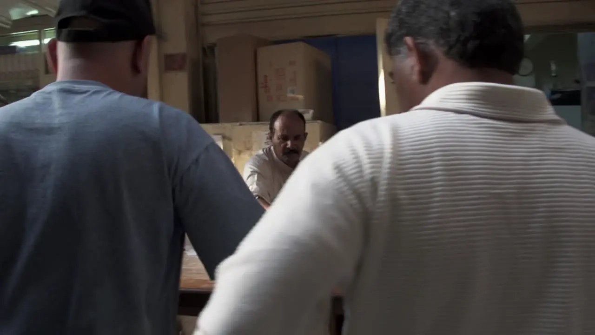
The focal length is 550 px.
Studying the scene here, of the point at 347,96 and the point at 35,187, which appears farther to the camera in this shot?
the point at 347,96

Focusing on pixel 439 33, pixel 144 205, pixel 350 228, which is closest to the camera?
pixel 350 228

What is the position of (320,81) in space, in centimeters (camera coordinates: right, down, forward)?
(16, -59, 371)

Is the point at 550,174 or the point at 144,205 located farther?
the point at 144,205

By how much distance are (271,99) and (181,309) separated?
6.67 feet

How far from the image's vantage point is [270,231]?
529 mm

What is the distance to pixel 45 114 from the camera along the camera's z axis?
0.83 metres

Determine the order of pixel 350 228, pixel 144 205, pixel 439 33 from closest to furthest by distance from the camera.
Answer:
pixel 350 228 < pixel 439 33 < pixel 144 205

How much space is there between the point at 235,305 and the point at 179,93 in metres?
3.40

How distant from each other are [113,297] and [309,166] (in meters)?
0.40

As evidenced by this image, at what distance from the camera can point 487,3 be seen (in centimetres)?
67

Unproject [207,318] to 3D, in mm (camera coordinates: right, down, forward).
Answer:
(-87, 146, 526)

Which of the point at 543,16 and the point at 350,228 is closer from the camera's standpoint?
the point at 350,228

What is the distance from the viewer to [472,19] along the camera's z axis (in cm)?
66

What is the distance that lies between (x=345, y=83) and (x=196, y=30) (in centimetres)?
114

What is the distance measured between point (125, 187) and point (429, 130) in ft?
1.47

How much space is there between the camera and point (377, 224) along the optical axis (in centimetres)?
56

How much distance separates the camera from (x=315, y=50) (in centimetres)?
360

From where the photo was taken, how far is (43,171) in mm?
790

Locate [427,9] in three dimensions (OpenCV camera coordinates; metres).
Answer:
(0.16, -0.20, 0.68)

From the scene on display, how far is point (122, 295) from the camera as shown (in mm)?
800

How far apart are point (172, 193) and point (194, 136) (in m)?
0.10

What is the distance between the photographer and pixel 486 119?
630 millimetres
